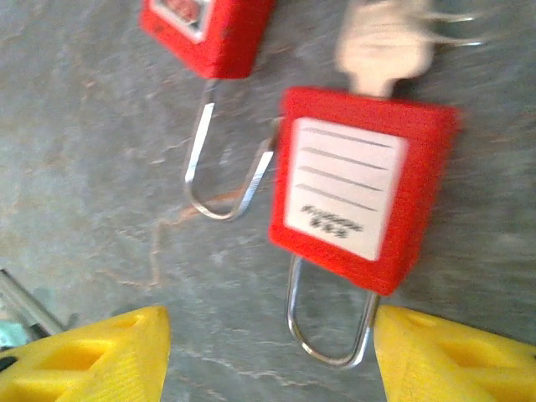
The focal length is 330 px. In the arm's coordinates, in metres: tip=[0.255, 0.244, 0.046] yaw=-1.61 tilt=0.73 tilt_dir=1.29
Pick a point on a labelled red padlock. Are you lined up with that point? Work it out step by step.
Labelled red padlock: at (360, 184)
Spot straight below the gripper: (326, 280)
Gap right in the picture ≈ 0.018 m
Gap up in the picture ≈ 0.041 m
Picture right, in the arm's axes = (cos(yaw), sin(yaw)) = (cos(-1.61), sin(-1.61)) = (-0.039, -0.999)
Picture up, in the arm's axes = (-sin(yaw), cos(yaw)) = (0.999, -0.039)
Move = gap right × picture right + gap up × picture up = 0.018 × (-0.039, -0.999) + 0.041 × (0.999, -0.039) = (0.040, -0.020) m
New position = tip + move = (0.255, 0.244) + (0.040, -0.020) = (0.295, 0.224) m
Distance to move = √(0.040² + (-0.020)²) = 0.045 m
Lined up (within 0.02 m)? 0.045 ≥ 0.02, so no
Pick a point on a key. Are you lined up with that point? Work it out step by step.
Key: at (384, 47)
Spot straight below the gripper: (326, 280)
Gap right in the picture ≈ 0.019 m
Gap up in the picture ≈ 0.072 m
Picture right, in the arm's axes = (cos(yaw), sin(yaw)) = (cos(-1.61), sin(-1.61)) = (-0.039, -0.999)
Picture up, in the arm's axes = (-sin(yaw), cos(yaw)) = (0.999, -0.039)
Move = gap right × picture right + gap up × picture up = 0.019 × (-0.039, -0.999) + 0.072 × (0.999, -0.039) = (0.071, -0.022) m
New position = tip + move = (0.255, 0.244) + (0.071, -0.022) = (0.326, 0.222) m
Distance to move = √(0.071² + (-0.022)²) = 0.074 m
Lined up (within 0.02 m)? 0.074 ≥ 0.02, so no
